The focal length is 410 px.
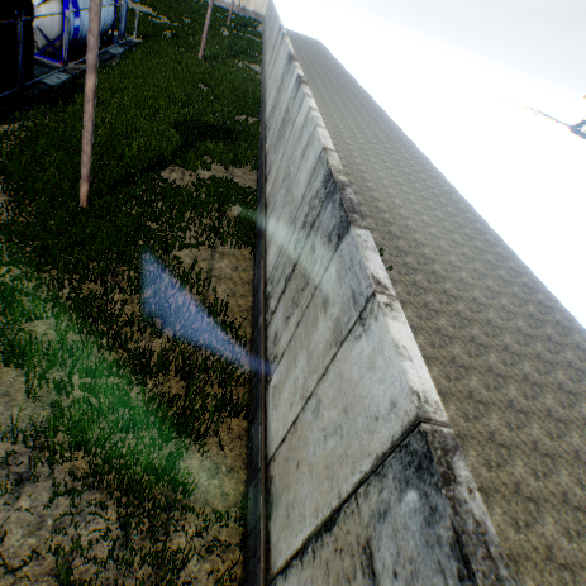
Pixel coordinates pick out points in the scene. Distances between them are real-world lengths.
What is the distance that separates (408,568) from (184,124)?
1537 centimetres

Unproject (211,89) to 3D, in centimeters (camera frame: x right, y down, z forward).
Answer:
(-442, -1108, 2115)

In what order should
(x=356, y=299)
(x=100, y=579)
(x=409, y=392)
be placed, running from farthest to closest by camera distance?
(x=100, y=579) → (x=356, y=299) → (x=409, y=392)

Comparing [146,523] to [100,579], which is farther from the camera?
[146,523]

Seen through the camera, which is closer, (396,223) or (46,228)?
(46,228)

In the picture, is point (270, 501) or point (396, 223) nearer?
point (270, 501)

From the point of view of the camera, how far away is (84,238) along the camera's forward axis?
8.05 m

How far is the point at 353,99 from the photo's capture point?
3464 cm

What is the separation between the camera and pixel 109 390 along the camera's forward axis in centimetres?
601

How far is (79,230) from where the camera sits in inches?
322

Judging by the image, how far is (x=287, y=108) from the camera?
11.3m

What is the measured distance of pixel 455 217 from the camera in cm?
1863

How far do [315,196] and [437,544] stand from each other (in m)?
4.77

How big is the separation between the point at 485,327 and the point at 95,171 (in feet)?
37.3

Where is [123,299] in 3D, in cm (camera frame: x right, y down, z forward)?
(-330, 10, 757)

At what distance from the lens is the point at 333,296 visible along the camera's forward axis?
4.38 metres

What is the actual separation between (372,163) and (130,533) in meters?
19.6

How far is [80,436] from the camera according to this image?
505 cm

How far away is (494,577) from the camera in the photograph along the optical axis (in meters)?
1.96

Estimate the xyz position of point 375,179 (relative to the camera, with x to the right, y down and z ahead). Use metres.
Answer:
(3.73, -5.34, 19.05)

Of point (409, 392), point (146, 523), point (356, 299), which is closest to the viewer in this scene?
point (409, 392)

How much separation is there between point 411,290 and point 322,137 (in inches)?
253

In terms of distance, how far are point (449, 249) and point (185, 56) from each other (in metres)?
20.5
